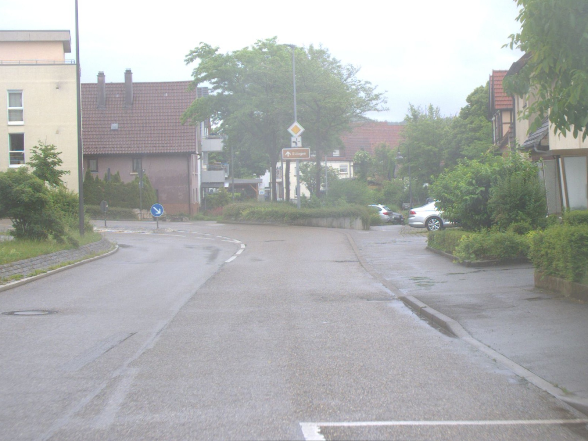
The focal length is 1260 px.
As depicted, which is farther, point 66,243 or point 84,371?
point 66,243

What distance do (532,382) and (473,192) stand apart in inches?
742

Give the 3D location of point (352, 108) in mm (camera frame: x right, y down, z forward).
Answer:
(2842, -5341, 60632)

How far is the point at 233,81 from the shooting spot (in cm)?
6541

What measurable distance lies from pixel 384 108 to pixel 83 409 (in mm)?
51933

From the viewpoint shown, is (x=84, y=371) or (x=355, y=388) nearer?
(x=355, y=388)

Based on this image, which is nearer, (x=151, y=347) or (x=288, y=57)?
(x=151, y=347)

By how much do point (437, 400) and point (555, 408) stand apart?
3.05 feet

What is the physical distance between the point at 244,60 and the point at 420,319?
1987 inches

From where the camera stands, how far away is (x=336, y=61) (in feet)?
234

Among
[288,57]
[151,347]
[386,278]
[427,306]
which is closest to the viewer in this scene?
[151,347]

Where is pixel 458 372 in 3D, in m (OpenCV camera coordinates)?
(1.50, 1.37, 11.45)

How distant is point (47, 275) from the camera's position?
81.8 feet

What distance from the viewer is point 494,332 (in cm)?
1383

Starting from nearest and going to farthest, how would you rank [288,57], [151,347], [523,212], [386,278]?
1. [151,347]
2. [386,278]
3. [523,212]
4. [288,57]

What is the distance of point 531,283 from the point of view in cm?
2109

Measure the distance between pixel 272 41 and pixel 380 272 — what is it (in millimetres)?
41008

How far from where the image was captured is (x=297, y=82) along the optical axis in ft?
217

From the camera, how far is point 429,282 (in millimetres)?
22485

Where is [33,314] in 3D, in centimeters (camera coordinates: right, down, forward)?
(-356, 128, 1725)

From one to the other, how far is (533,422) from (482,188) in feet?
67.7

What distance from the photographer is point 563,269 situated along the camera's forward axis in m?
17.7

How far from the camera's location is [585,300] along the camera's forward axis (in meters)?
16.2
